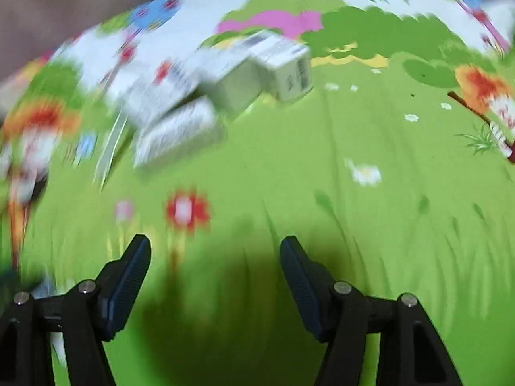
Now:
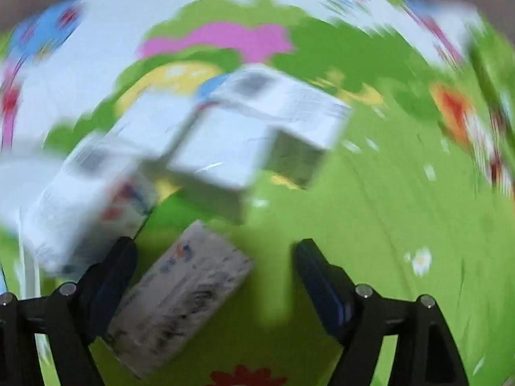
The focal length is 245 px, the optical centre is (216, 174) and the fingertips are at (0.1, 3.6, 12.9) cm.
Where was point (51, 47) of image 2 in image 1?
[159, 23]
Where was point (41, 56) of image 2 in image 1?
[152, 28]
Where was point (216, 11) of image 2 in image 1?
[272, 2]
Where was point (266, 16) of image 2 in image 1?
[309, 5]
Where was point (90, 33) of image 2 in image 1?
[185, 16]
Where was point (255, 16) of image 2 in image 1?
[300, 5]
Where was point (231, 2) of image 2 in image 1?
out of view
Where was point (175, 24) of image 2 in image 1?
[241, 12]
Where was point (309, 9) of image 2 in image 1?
out of view
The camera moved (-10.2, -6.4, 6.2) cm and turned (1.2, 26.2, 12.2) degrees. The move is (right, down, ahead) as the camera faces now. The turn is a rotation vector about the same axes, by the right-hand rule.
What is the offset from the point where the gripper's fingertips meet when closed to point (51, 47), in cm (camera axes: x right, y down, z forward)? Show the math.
Match in image 1: (159, 23)
Lens distortion: too large to triangulate
Depth by eye ≈ 19.0 cm
Right of the camera ≈ -17.5 cm
Down from the camera ≈ -13.6 cm
From the fingertips = (right, down, depth) - fingertips = (-17.5, -13.6, 19.0) - (0.1, 3.6, 12.9) = (-17.6, -17.2, 6.1) cm
If I closed now, would that point be between the fingertips? no
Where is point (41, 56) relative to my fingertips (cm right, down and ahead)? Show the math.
Match in image 1: (152, 28)
Lens distortion: too large to triangulate
Depth by eye ≈ 18.9 cm
Right of the camera ≈ -18.7 cm
Down from the camera ≈ -12.7 cm
From the fingertips = (right, down, depth) - fingertips = (-18.7, -12.7, 18.9) - (0.1, 3.6, 12.9) = (-18.8, -16.3, 6.0) cm
If I closed now, would that point be between the fingertips? no
